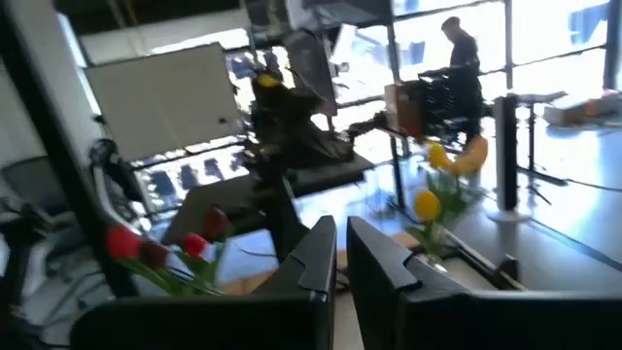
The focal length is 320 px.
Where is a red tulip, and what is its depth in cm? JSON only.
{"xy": [121, 238], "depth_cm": 46.4}
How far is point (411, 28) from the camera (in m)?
3.650
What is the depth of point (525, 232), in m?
2.207
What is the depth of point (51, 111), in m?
0.513
